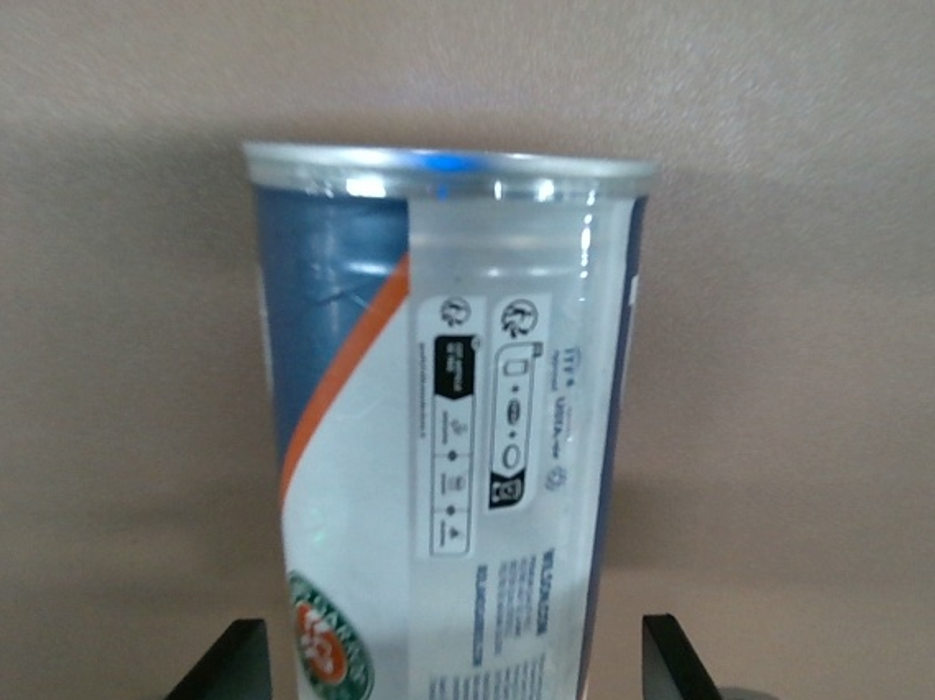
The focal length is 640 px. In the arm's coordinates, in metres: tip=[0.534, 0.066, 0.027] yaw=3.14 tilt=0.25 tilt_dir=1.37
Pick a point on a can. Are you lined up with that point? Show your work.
Can: at (449, 299)
Where the gripper would land: (456, 628)
Offset right in the image: about 0.007 m
Offset up in the image: about 0.094 m
Image right, in the arm's axes = (cos(yaw), sin(yaw)) = (cos(3.14), sin(3.14)) = (-1.000, 0.002)
Image up, in the arm's axes = (-sin(yaw), cos(yaw)) = (-0.002, -1.000)
Move = offset right * image right + offset up * image up = 0.007 * (-1.000, 0.002) + 0.094 * (-0.002, -1.000) = (-0.007, -0.094) m
Goal = tip + move = (0.534, 0.066) + (-0.007, -0.094) = (0.527, -0.028) m
Distance to move = sqrt((-0.007)^2 + (-0.094)^2) = 0.094 m
Lined up (within 0.02 m)? 0.094 >= 0.02, so no
